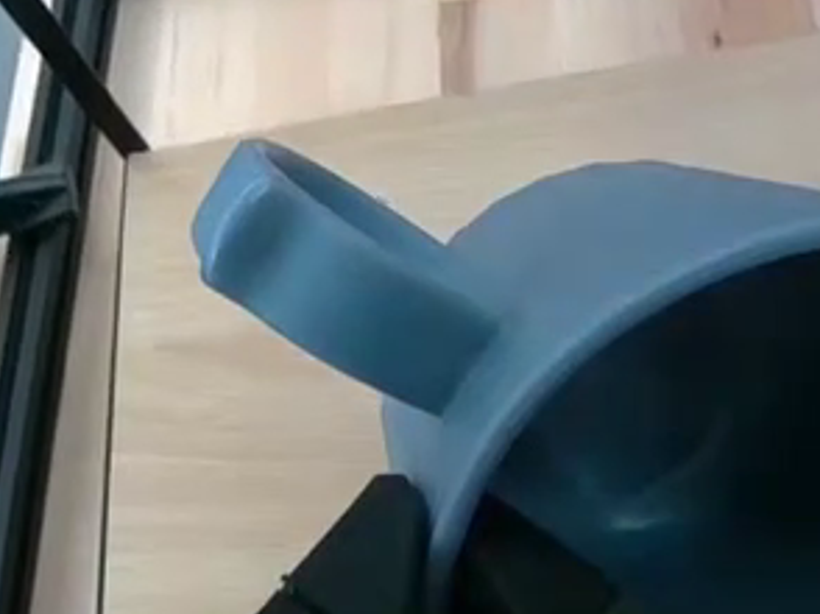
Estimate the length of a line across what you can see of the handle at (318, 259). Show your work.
Real size ≈ 3.4 cm
Endpoints: (212, 189), (472, 362)
Size in pixels = sqrt((472 - 212)^2 + (362 - 189)^2) = 312 px
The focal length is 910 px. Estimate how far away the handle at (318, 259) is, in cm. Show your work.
Distance from the camera = focal length * real size / size in pixels = 910 * 3.4 / 312 = 9.9 cm
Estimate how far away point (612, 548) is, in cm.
15.8
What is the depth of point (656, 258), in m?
0.09
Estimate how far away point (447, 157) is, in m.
0.28
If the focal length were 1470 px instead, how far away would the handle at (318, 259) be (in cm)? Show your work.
Distance from the camera = focal length * real size / size in pixels = 1470 * 3.4 / 312 = 16.0 cm
